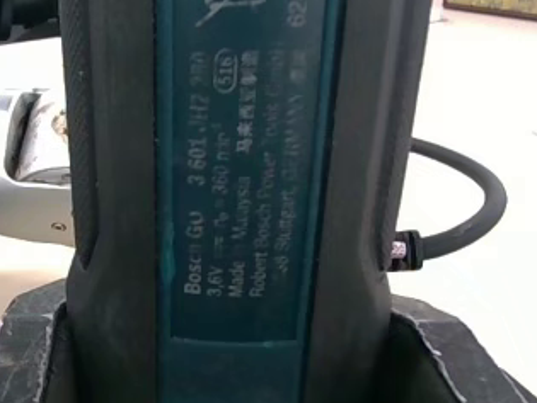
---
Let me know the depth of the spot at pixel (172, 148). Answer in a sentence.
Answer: In this image, the depth of the spot at pixel (172, 148) is roughly 6.0 cm.
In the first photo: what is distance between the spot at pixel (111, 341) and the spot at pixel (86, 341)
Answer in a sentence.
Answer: The segment joining the spot at pixel (111, 341) and the spot at pixel (86, 341) has a length of 0.4 cm.
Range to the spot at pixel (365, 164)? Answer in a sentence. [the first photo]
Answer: The range from the camera to the spot at pixel (365, 164) is 6.4 cm.
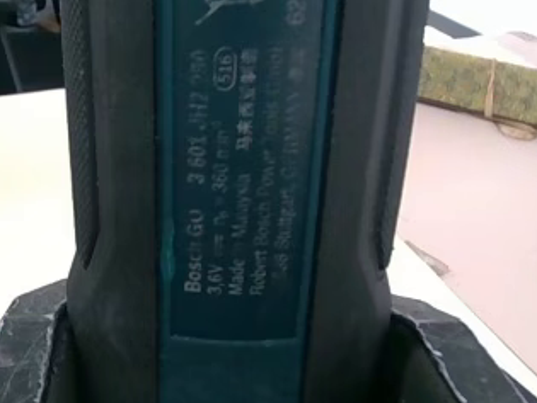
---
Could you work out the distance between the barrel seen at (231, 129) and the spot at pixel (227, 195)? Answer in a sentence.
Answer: In the real scene, the barrel seen at (231, 129) and the spot at pixel (227, 195) are separated by 0.6 cm, point to point.
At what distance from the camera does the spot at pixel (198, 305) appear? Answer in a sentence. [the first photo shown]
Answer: As far as I can tell, the spot at pixel (198, 305) is 6.4 cm from the camera.
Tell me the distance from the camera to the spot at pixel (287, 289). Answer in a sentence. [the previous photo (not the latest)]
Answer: The photo places the spot at pixel (287, 289) at a depth of 6.5 cm.
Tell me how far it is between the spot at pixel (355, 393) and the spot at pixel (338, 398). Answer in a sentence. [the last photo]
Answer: The vector from the spot at pixel (355, 393) to the spot at pixel (338, 398) has a length of 0.3 cm.
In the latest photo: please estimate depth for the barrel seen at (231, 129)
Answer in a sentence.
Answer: The estimated depth of the barrel seen at (231, 129) from the camera is 6.0 cm.
